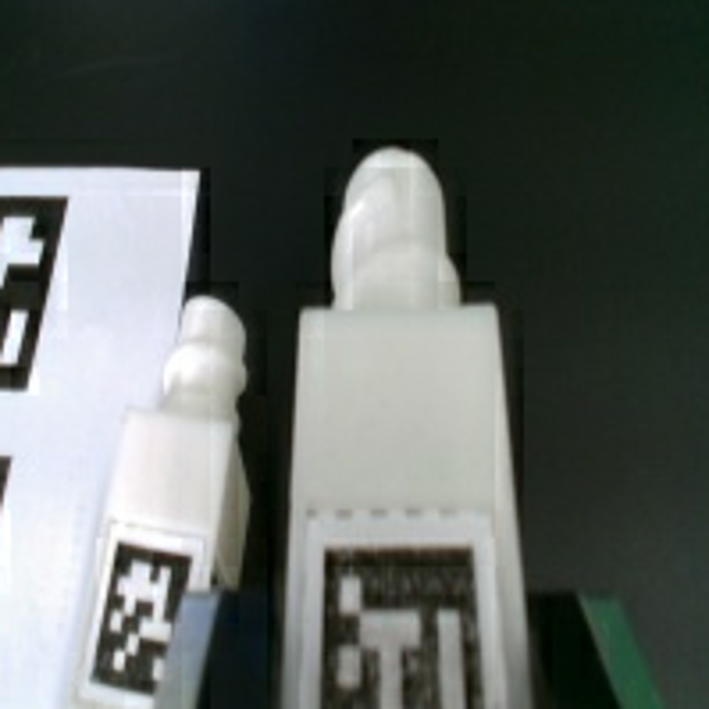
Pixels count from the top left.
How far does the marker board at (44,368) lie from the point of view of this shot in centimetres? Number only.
19.5
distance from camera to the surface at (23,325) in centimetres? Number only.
20.1
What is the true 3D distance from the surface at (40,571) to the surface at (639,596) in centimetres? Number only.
17.9
